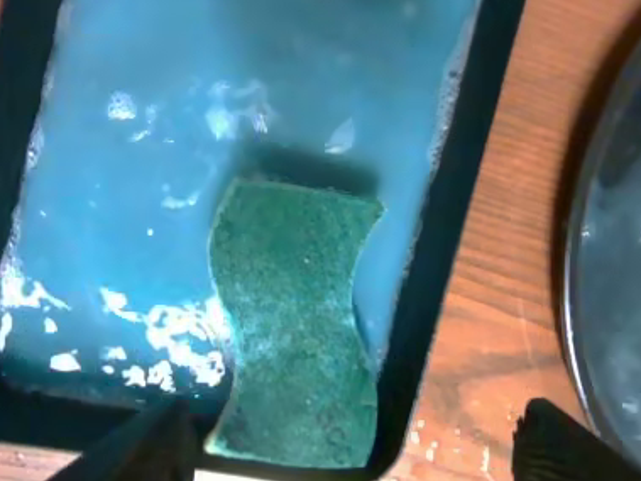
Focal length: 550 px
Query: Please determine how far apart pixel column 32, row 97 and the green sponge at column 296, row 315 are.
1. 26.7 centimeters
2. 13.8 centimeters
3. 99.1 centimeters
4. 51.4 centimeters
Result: 2
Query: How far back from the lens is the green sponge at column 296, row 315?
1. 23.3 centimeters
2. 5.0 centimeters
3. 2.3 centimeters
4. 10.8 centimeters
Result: 1
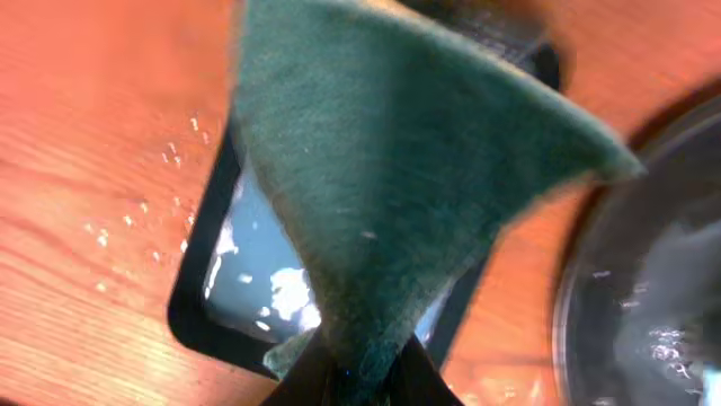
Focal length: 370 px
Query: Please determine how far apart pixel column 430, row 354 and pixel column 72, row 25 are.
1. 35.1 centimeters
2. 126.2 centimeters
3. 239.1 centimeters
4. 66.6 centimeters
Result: 1
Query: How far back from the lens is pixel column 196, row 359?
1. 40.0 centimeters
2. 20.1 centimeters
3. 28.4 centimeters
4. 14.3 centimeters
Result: 3
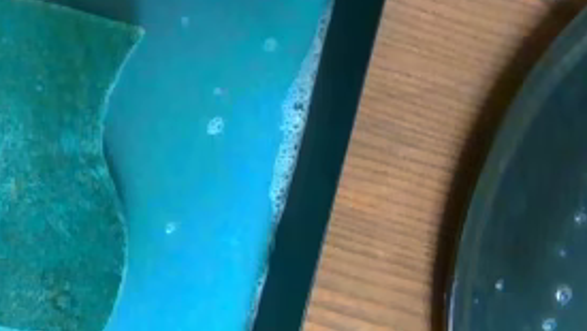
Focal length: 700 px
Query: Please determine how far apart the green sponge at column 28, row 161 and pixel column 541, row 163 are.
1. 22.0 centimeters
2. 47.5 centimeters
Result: 1
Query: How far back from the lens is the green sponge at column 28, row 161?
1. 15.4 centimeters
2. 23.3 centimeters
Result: 2
